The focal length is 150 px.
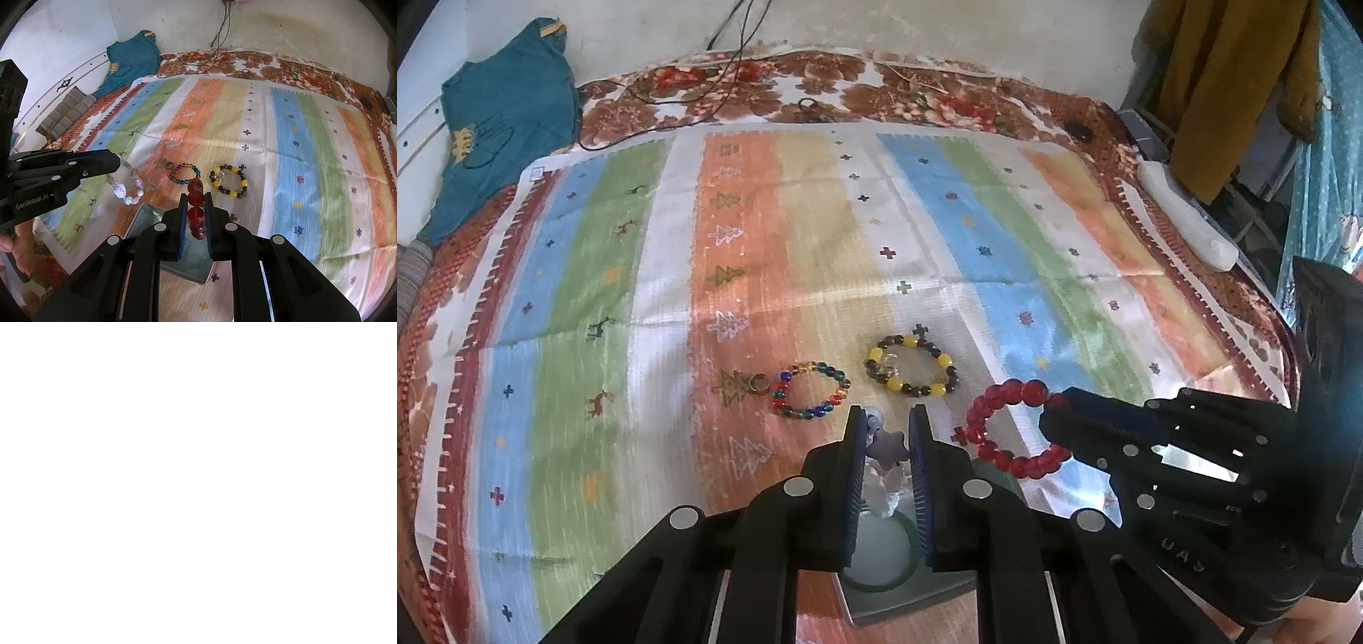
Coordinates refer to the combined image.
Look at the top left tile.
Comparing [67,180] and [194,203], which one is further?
[194,203]

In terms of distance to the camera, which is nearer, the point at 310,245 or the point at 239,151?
the point at 310,245

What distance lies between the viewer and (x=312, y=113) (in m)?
0.416

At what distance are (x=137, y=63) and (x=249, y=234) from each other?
101.6 centimetres

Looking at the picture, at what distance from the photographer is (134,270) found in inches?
1.86

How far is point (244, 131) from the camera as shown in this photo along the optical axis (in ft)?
1.276

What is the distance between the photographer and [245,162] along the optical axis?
33.2 centimetres

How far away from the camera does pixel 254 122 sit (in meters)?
0.409

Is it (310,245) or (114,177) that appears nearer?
(114,177)

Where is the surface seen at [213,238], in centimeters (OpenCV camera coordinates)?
(0.8, 4.0, 7.3)

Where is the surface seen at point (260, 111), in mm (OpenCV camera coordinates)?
(196, -158, 436)

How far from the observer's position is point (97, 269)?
4.4 centimetres

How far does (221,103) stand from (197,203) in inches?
17.47

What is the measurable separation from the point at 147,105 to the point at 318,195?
0.622 m

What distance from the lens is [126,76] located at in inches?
28.64

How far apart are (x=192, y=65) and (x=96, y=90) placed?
2.172 ft

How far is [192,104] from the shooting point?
49.8cm
